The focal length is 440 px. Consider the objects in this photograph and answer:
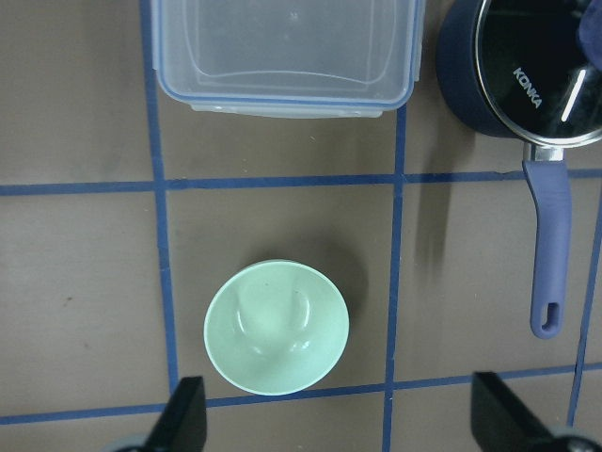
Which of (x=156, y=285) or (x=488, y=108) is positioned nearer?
(x=488, y=108)

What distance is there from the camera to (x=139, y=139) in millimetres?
406

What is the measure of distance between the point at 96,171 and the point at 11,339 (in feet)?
0.624

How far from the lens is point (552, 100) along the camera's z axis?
35.5 centimetres

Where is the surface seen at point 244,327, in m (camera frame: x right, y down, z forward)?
(-0.061, 0.104, 0.452)

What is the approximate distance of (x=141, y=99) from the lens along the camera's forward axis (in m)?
0.399

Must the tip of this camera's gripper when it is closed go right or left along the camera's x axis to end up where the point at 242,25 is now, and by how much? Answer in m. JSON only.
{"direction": "left", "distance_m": 0.057}

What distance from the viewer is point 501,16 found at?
0.340 m

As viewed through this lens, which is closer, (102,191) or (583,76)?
(583,76)

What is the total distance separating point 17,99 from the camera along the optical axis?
385 millimetres

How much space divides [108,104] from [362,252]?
11.13 inches

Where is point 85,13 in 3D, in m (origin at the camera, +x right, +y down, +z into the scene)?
(-0.189, -0.185, 0.379)

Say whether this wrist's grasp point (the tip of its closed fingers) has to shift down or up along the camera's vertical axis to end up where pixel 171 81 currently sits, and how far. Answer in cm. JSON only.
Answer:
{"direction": "up", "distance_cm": 16.6}

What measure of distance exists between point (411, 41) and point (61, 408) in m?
0.487

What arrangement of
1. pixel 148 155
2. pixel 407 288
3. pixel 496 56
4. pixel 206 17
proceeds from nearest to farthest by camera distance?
pixel 206 17 → pixel 496 56 → pixel 148 155 → pixel 407 288

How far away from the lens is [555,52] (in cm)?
34.6

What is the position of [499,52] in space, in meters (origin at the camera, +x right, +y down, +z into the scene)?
(0.156, -0.138, 0.346)

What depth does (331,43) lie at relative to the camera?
0.340 meters

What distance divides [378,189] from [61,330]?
0.348 m

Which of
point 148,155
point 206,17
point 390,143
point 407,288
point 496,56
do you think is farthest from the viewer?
point 407,288

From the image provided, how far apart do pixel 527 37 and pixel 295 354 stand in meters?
0.354

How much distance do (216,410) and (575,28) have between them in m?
0.489

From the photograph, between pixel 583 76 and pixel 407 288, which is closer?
pixel 583 76

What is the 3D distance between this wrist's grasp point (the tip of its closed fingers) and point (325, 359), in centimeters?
27.7

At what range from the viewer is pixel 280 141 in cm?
42.4

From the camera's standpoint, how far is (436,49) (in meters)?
0.417

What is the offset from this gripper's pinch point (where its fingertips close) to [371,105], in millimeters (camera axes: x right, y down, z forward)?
(43, -154, 192)
